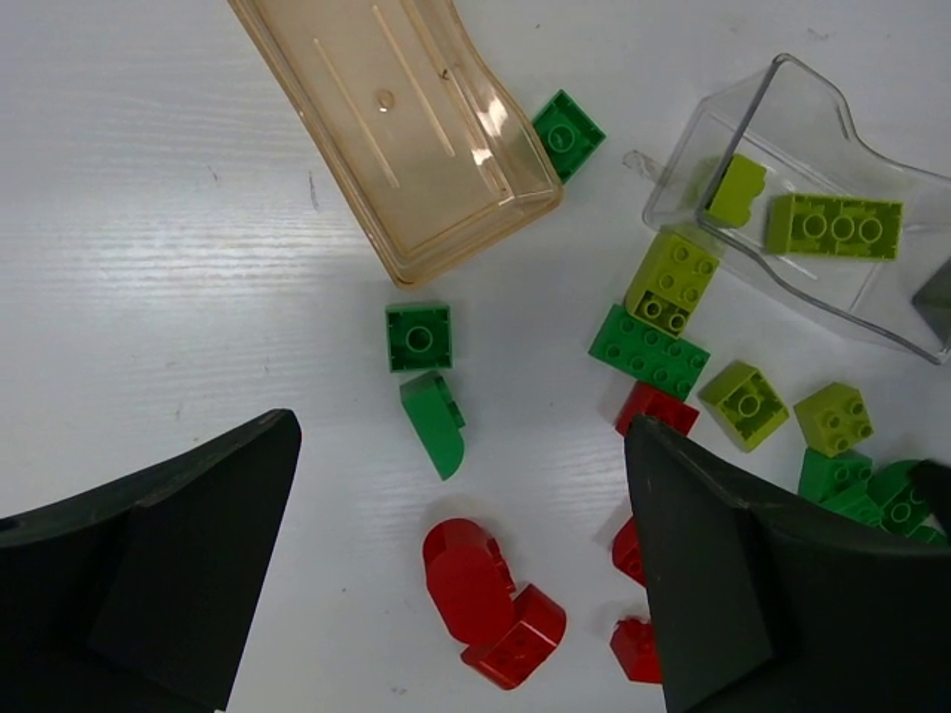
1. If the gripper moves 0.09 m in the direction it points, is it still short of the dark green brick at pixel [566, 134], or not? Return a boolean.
true
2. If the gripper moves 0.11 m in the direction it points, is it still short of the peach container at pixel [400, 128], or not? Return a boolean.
true
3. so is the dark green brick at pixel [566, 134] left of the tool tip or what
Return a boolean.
false
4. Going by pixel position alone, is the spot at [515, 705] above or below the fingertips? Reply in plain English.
In the camera image, the spot at [515, 705] is below the fingertips.
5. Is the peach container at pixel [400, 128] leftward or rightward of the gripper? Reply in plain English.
The peach container at pixel [400, 128] is positioned to the gripper's left.
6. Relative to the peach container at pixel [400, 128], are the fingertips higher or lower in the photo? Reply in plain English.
The fingertips are lower in the photo.
